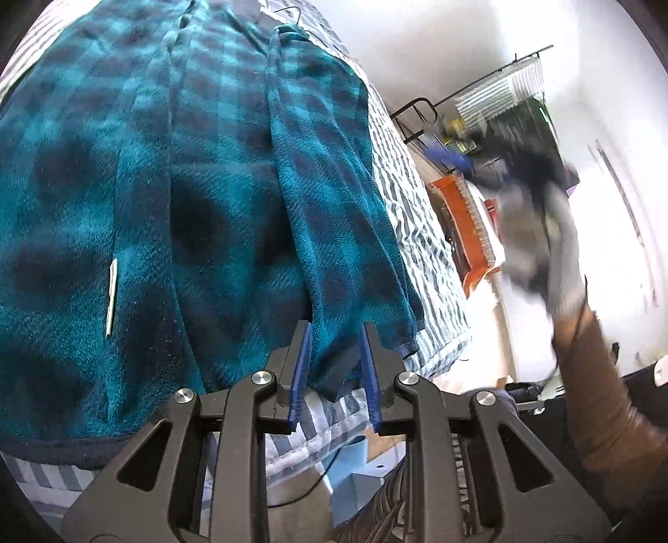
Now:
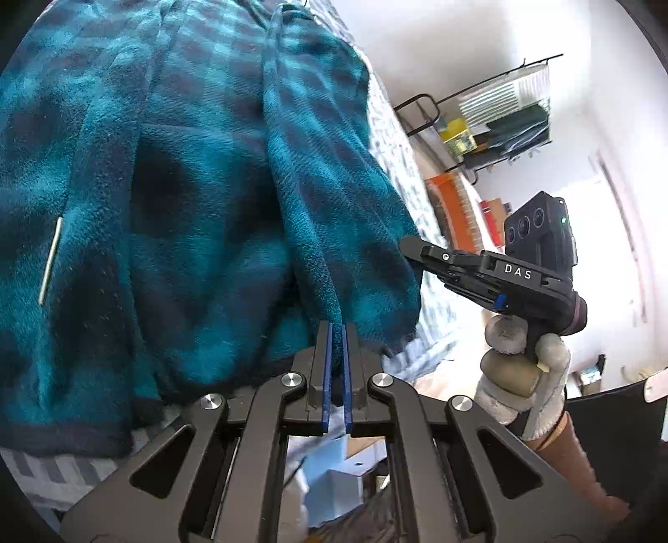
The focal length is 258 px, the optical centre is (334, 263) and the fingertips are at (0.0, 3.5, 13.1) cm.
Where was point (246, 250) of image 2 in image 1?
[272, 273]
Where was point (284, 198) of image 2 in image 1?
[293, 223]
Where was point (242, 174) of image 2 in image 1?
[264, 206]
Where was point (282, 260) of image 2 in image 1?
[300, 279]
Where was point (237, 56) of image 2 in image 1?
[243, 87]
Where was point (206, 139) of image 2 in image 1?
[230, 176]
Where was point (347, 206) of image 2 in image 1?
[349, 226]
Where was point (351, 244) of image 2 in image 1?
[354, 261]
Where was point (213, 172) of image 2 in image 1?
[239, 206]
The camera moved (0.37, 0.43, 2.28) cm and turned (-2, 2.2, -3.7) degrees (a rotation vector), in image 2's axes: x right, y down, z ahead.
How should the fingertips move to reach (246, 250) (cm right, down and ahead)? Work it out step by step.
Match in image 1: (272, 273)
Lens distortion: too large to triangulate
Depth by eye ≈ 12.7 cm
Right of the camera ≈ -4.5 cm
Down from the camera ≈ -0.7 cm
From the fingertips = (right, down, depth) - fingertips = (-4.5, -0.7, 12.7) - (0.0, 3.5, 13.1) = (-4.5, -4.2, -0.4) cm
Would closing now pinch that exact spot? no
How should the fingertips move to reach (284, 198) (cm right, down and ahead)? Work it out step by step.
Match in image 1: (293, 223)
Lens distortion: too large to triangulate
Depth by eye ≈ 14.3 cm
Right of the camera ≈ -2.9 cm
Down from the camera ≈ -3.7 cm
From the fingertips = (right, down, depth) - fingertips = (-2.9, -3.7, 14.3) - (0.0, 3.5, 13.1) = (-2.9, -7.2, 1.2) cm
Would closing now pinch that exact spot? no
